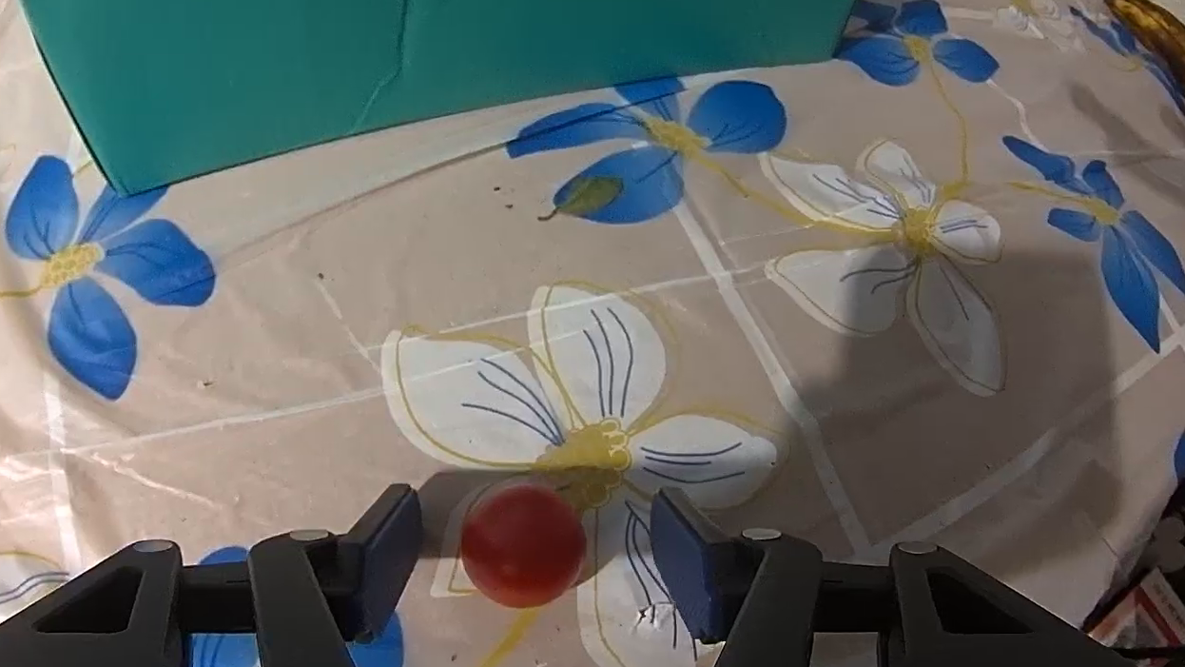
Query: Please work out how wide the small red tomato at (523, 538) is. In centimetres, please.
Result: 2.7
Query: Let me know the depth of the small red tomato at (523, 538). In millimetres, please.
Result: 145
